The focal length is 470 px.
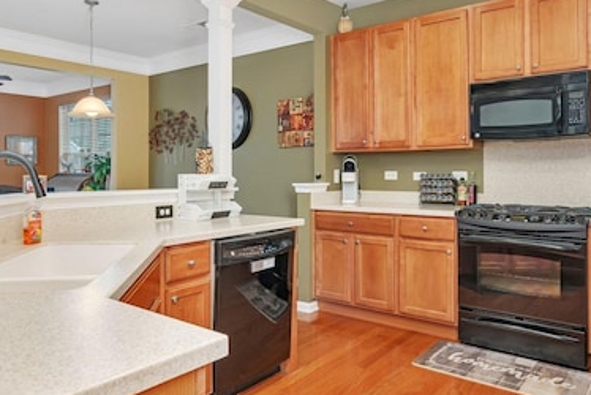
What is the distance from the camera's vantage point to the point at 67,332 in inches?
34.6

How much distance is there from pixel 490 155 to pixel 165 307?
2.71 meters

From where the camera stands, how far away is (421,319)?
347cm

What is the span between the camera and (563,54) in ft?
10.0

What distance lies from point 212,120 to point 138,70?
351cm

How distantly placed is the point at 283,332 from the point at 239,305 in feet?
1.35

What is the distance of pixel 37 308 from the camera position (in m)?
1.03

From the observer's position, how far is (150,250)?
1.86 m

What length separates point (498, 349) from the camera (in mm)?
3131

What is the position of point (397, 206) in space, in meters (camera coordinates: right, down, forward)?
(0.81, 0.06, 3.80)

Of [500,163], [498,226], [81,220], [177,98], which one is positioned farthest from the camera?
[177,98]

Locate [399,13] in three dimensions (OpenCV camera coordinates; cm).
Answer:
(88, -158, 395)

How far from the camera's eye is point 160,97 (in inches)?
243

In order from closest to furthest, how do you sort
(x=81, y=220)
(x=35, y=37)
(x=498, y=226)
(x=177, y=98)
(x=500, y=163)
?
1. (x=81, y=220)
2. (x=498, y=226)
3. (x=500, y=163)
4. (x=35, y=37)
5. (x=177, y=98)

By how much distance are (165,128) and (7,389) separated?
5.73 metres

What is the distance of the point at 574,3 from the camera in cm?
299

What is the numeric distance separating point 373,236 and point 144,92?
410cm

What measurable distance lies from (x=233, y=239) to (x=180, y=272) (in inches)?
13.6

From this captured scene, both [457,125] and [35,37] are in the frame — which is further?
[35,37]

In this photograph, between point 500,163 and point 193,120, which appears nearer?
point 500,163

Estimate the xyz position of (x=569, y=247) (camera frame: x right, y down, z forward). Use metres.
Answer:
(1.60, 0.28, 2.81)

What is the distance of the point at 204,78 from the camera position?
5.61 m

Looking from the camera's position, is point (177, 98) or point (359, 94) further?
point (177, 98)
